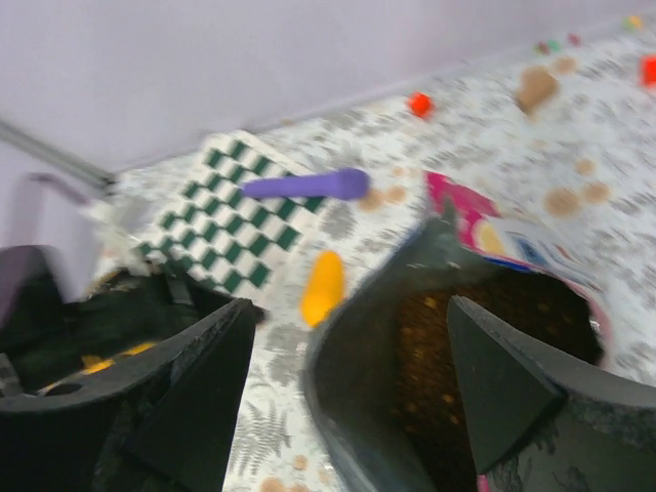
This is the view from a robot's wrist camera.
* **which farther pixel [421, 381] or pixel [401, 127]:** Pixel [401, 127].
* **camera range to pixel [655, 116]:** 51.9 cm.
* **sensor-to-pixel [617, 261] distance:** 48.4 cm.
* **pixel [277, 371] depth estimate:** 64.0 cm.
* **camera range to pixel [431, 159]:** 64.6 cm.
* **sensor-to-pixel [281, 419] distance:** 61.1 cm.
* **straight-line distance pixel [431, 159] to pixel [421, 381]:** 35.2 cm.
